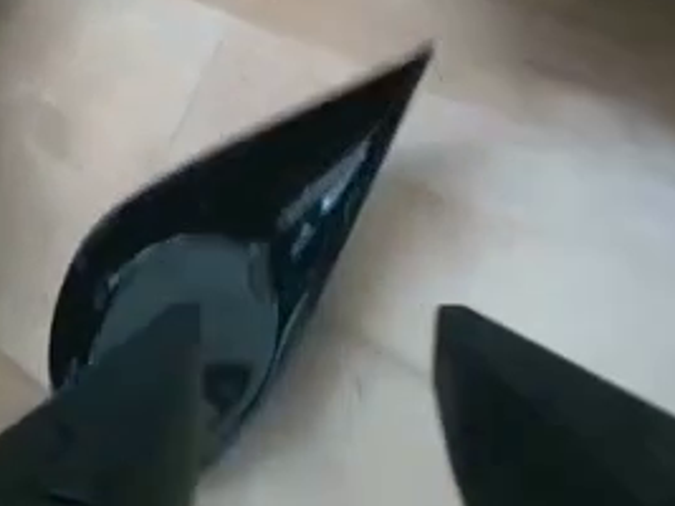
Less than 30cm between the lens and the teardrop plate located at 216,256? Yes or no?
=> Yes.
Less than 30cm between the lens and the point at 327,312? Yes or no?
=> Yes.
Less than 30cm between the lens and the point at 471,332? Yes or no?
=> Yes.
Less than 30cm between the lens and the point at 3,188? Yes or no?
=> Yes.
